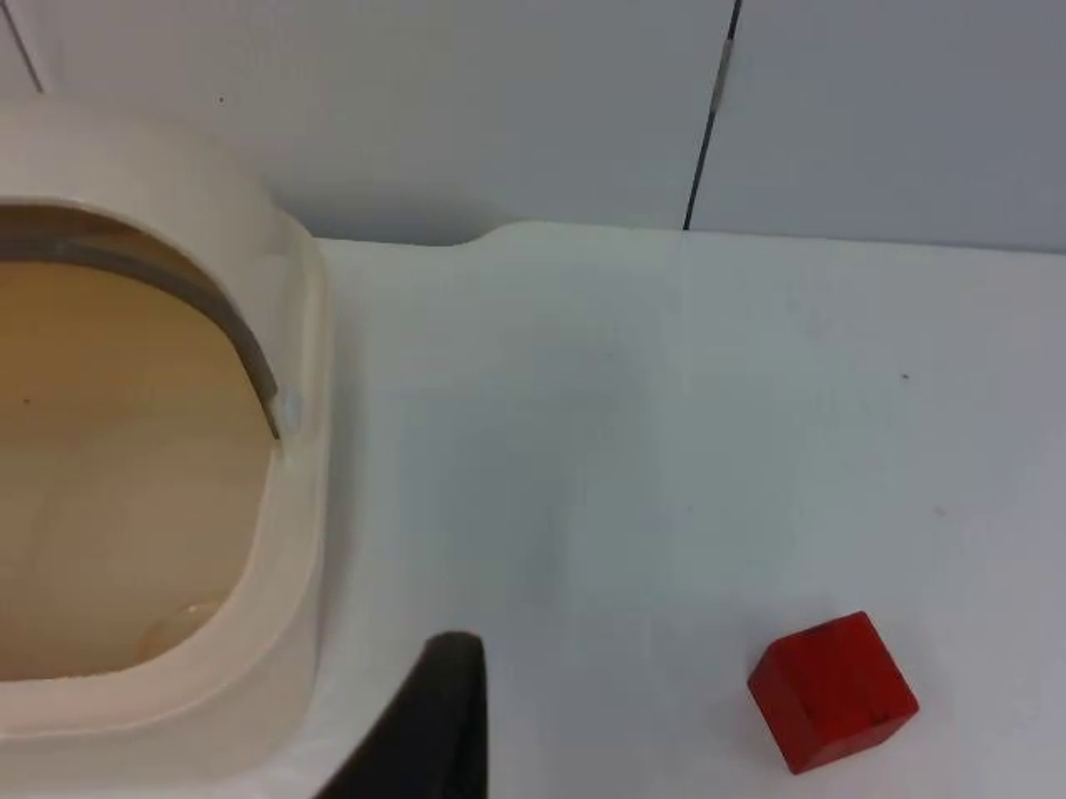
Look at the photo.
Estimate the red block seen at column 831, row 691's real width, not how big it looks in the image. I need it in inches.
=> around 2.7 in
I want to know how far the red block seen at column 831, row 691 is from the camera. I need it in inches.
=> around 17.7 in
